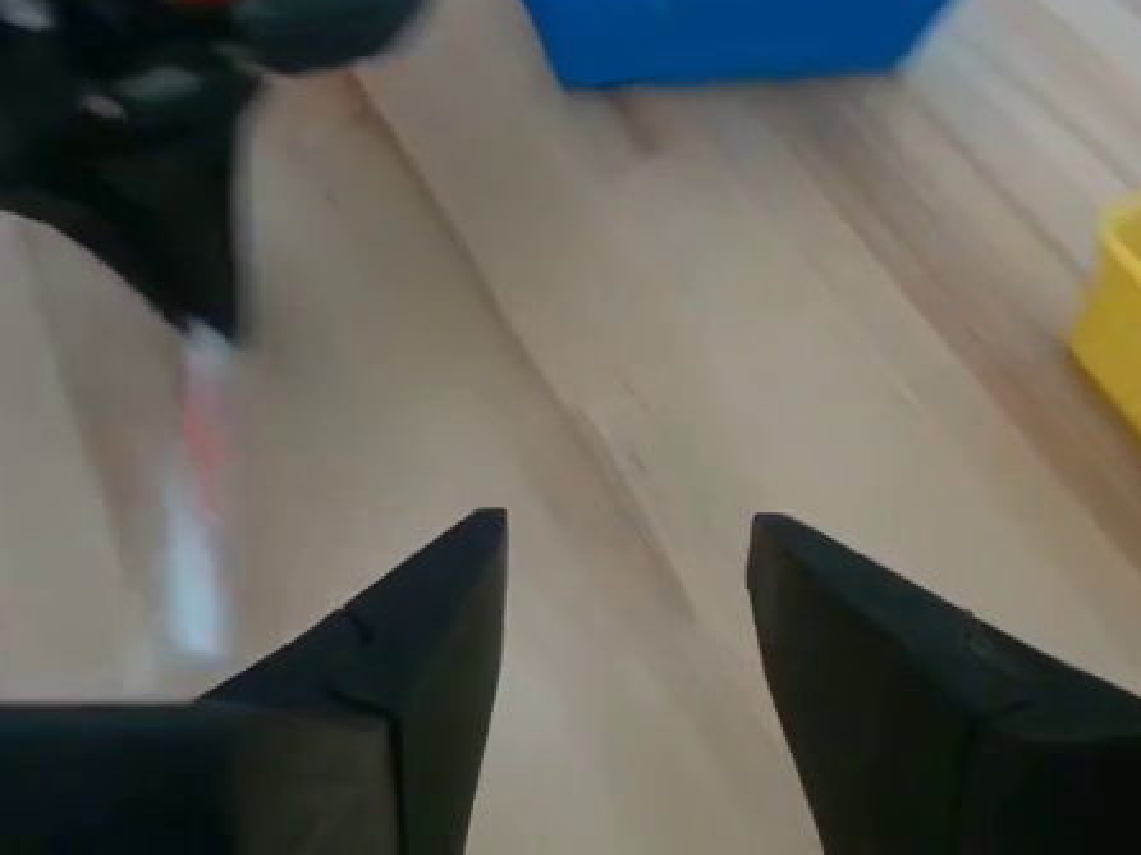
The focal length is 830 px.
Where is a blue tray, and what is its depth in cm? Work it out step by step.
Location: (819, 11)
Endpoints: (528, 10), (940, 10)
Size in pixels = 940 - 528 = 412 px
Physical size: about 13.2 cm
Distance = focal length * physical size / size in pixels = 830 * 13.2 / 412 = 26.6 cm
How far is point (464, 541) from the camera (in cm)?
9.3
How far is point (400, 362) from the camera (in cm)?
26.6
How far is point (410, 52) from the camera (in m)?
0.32
